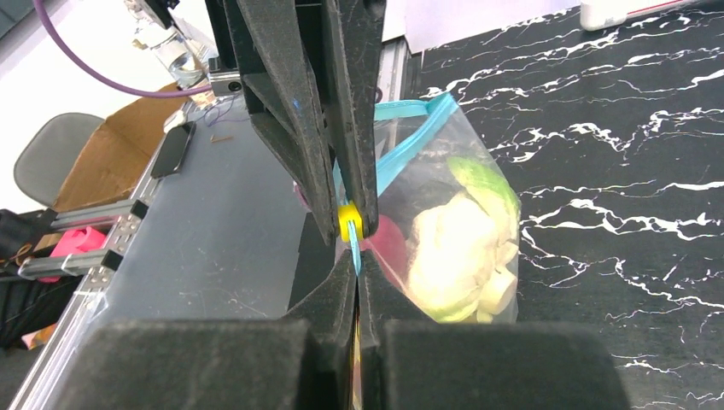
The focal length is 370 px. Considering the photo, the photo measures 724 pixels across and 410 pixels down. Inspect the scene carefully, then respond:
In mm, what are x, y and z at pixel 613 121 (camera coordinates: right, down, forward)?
(287, -100, 419)

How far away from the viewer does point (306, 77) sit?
122mm

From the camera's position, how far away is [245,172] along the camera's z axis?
0.65m

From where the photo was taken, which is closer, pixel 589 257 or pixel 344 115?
pixel 344 115

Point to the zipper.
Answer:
(410,139)

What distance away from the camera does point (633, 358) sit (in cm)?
29.4

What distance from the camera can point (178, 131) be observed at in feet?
2.69

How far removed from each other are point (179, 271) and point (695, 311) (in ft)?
2.04

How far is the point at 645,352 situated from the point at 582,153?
0.703 ft

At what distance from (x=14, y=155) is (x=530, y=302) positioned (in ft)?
5.39

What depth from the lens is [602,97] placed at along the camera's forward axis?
1.449 ft

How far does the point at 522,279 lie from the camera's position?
0.36 meters

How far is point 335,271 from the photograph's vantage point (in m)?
0.12

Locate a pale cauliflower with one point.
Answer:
(457, 248)

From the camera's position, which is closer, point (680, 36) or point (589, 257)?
point (589, 257)

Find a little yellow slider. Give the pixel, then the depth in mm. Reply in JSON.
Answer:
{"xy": [348, 219], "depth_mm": 131}

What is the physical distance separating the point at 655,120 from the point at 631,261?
175mm

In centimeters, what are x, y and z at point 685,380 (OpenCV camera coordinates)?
(24.2, 12.9, 27.5)

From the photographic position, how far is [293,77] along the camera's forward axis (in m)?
0.12

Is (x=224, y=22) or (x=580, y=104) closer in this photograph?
(x=224, y=22)
